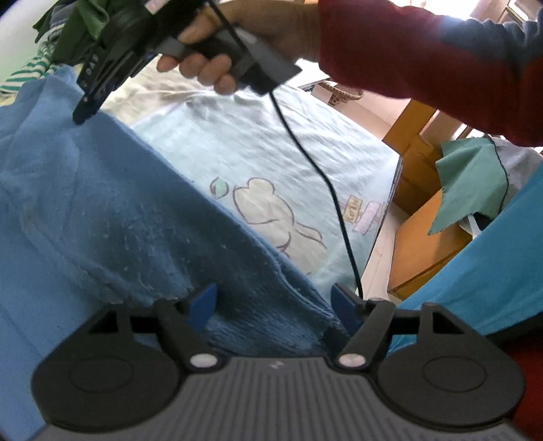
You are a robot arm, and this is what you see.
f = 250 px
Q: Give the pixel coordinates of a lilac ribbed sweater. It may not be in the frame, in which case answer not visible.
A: not visible
